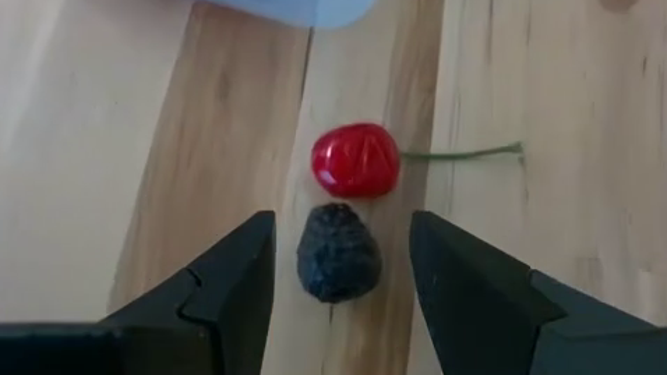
Compute the displacement from the fingertips to the dark berry at [338, 251] in the end-effector frame. Report lengths in centimetres. Answer in a sentence. Measured from the fingertips in the gripper frame, the dark berry at [338, 251] lies 0.3 centimetres to the left, 1.0 centimetres down and 0.8 centimetres forward.
What's the spacing between the jaw tips and the red cherry at [356, 162], in centimetres? Answer in a sentence. From the fingertips, the distance to the red cherry at [356, 162] comes to 2.4 centimetres.
